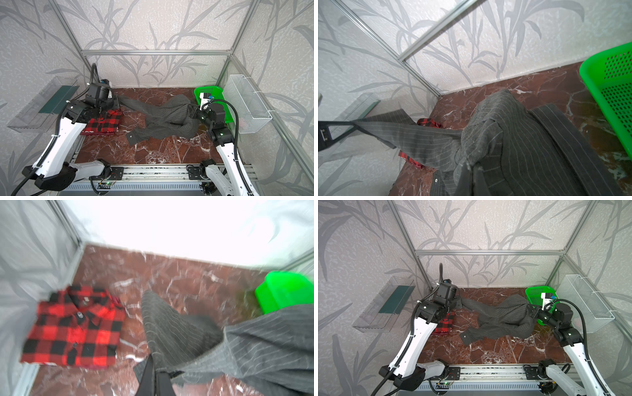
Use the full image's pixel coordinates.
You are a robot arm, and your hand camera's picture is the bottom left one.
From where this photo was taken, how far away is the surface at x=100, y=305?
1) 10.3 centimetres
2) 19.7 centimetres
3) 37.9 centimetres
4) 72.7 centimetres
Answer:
3
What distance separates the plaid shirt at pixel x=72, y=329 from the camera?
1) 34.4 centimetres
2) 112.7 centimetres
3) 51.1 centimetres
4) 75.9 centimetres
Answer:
1
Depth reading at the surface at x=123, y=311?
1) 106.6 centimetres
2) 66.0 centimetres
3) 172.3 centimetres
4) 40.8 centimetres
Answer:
4
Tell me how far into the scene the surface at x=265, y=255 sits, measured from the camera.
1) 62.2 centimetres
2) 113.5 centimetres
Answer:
1
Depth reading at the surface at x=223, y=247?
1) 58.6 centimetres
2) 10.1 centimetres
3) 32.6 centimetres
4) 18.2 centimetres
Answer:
1
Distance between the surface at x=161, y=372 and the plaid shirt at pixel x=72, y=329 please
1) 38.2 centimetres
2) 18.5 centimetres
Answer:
1
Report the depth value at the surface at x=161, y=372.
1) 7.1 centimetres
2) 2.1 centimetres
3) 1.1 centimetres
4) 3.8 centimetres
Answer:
1
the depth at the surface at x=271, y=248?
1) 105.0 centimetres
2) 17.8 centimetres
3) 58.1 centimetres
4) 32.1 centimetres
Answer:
3
